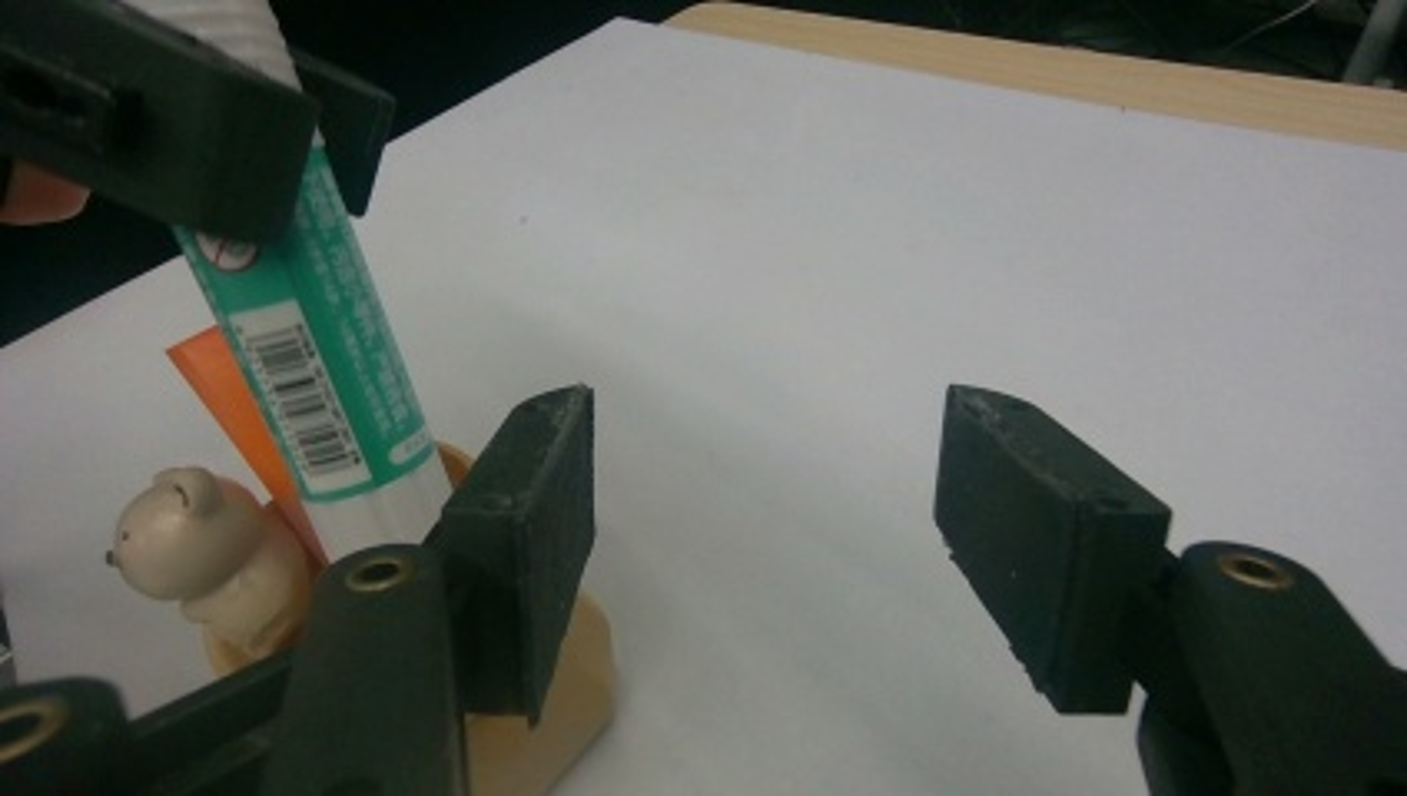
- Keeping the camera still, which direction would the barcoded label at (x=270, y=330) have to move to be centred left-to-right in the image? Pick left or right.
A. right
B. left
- A
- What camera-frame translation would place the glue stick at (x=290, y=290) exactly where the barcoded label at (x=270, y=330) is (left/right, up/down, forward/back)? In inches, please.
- left: 0.2 inches; down: 0.2 inches; forward: 0.1 inches
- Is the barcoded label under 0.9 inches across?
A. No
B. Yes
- B
